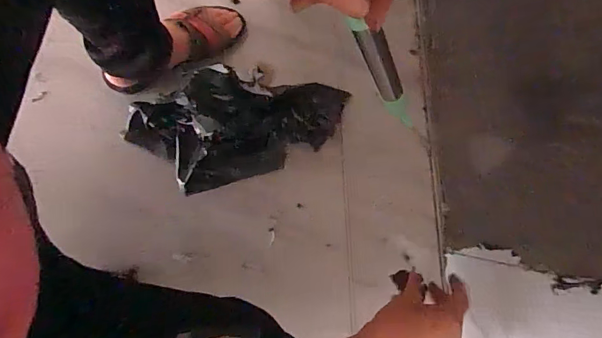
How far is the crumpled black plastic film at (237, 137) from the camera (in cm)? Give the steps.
Opposite edges: (143, 149), (343, 89)
True span: about 32.6 cm
Span in the image = sqrt((343 - 143)^2 + (149 - 89)^2) = 209 px
Focal length: about 410 px
Depth = focal length * true span / span in the image = 410 * 32.6 / 209 = 64.0 cm
